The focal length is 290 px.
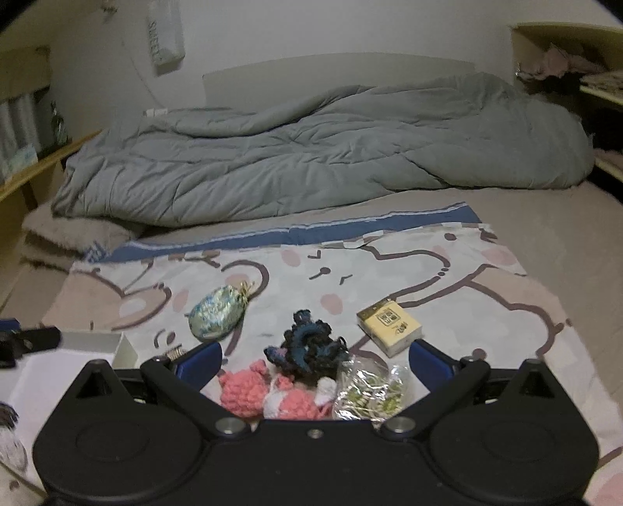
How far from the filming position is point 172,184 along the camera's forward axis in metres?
0.643

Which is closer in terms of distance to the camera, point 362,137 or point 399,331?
point 399,331

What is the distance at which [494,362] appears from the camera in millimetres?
287

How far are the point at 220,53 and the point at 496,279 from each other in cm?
117.5

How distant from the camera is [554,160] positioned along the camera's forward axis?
0.620 m

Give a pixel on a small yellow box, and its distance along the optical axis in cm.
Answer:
(391,326), 33.6 cm

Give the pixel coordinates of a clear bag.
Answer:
[370, 389]

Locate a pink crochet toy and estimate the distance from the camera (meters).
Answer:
(269, 397), 0.266 meters

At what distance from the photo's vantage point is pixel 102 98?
33.69 inches

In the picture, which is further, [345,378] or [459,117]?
[459,117]

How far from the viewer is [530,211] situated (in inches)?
21.82

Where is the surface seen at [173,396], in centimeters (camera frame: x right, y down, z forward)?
(-3.7, 3.3, 6.3)

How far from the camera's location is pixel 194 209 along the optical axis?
2.165 feet

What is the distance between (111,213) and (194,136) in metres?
0.377

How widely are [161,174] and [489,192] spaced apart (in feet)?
2.833

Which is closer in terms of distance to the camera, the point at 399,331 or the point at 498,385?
the point at 498,385

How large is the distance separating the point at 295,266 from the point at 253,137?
0.552 m

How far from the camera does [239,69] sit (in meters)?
0.898

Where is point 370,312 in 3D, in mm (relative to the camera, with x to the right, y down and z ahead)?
(67, 54, 364)

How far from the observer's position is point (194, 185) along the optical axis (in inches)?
26.21
